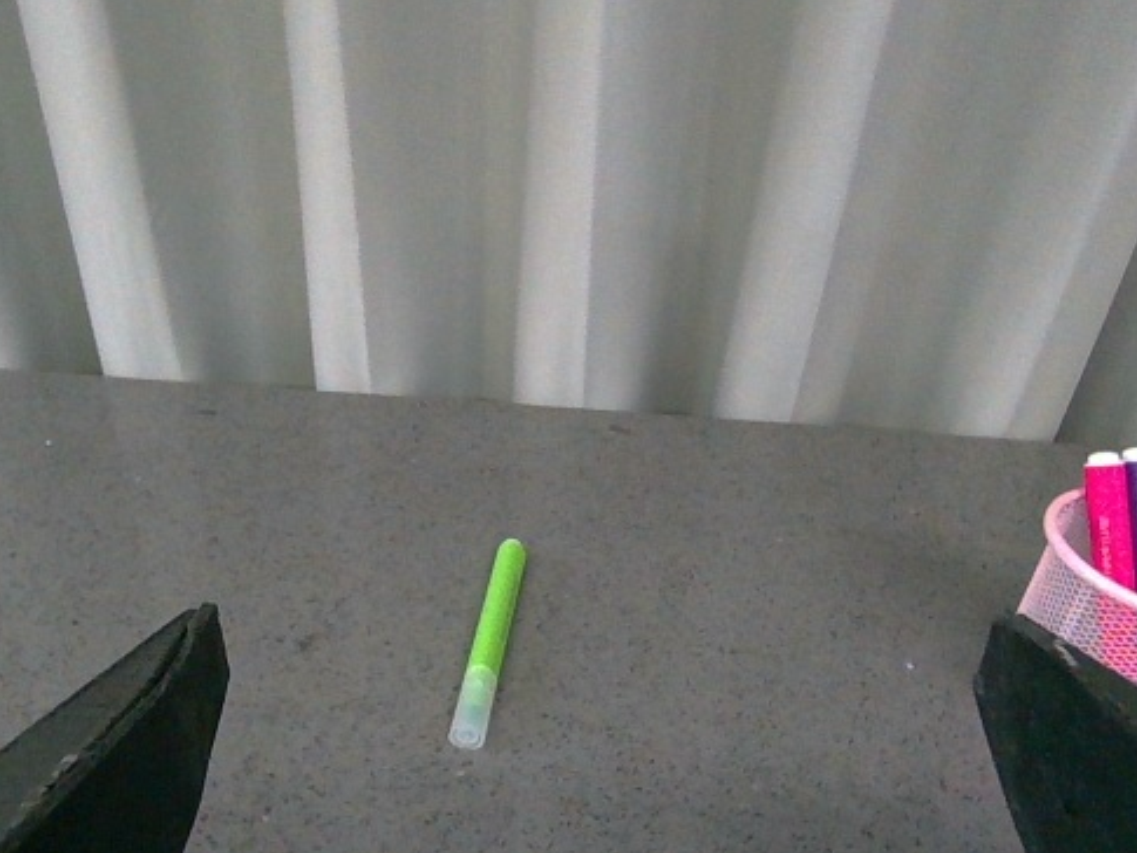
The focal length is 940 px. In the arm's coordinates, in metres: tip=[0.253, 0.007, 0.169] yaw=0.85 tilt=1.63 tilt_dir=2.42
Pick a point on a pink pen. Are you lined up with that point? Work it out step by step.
Pink pen: at (1110, 530)
Where the gripper would land, going straight down: below the picture
Error right in the picture ≈ 0.244 m
Error up in the picture ≈ 0.248 m
Picture right, in the arm's axes = (cos(yaw), sin(yaw)) = (cos(0.85), sin(0.85)) = (0.660, 0.751)
Picture up, in the arm's axes = (-sin(yaw), cos(yaw)) = (-0.751, 0.660)
Move = error right × picture right + error up × picture up = 0.244 × (0.660, 0.751) + 0.248 × (-0.751, 0.660) = (-0.025, 0.347) m
Target = tip + move = (0.253, 0.007) + (-0.025, 0.347) = (0.228, 0.354) m
Distance to move = √((-0.025)² + 0.347²) = 0.348 m
Lined up (within 0.02 m)? 0.348 ≥ 0.02, so no
